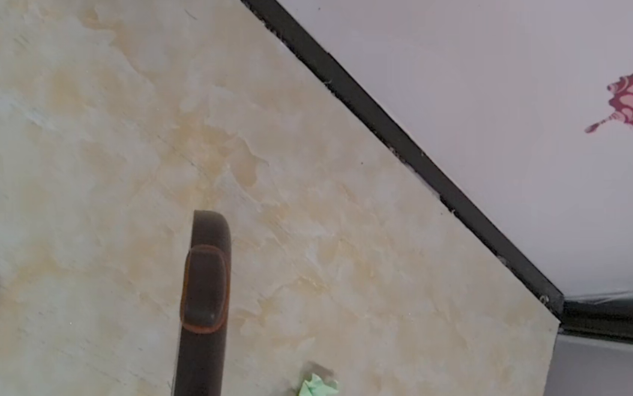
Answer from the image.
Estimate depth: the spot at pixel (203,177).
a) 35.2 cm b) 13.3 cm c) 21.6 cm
a
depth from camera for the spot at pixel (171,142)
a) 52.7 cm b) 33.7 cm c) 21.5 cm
b
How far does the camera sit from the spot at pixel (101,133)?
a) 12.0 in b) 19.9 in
a
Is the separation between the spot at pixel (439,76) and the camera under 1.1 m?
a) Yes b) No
a
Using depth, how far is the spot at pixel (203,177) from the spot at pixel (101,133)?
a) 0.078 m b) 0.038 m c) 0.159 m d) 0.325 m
a
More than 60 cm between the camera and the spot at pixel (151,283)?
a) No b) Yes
a
